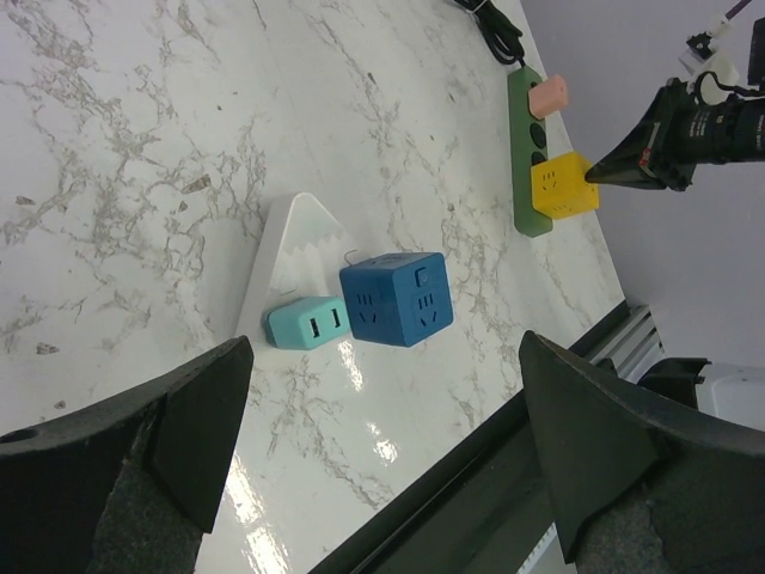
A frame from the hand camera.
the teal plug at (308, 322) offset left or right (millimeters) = 49 left
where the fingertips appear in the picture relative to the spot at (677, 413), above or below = above
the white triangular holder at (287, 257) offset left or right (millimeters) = 71 left
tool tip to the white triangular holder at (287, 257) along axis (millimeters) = 150
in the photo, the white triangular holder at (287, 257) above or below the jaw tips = above
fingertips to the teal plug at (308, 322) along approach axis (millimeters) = 91
